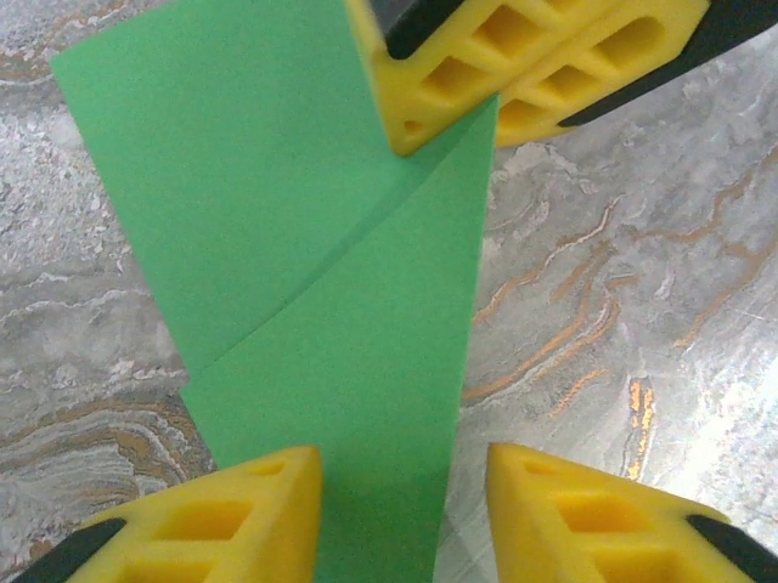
Question: How should the TCP move, along its own three axes, to reach the paper plane at (328, 279)? (Unit: inches)
Answer: Relative to the jaws and in their own frame, the paper plane at (328, 279) is 0.7 in to the left, 0.9 in up and 1.6 in forward.

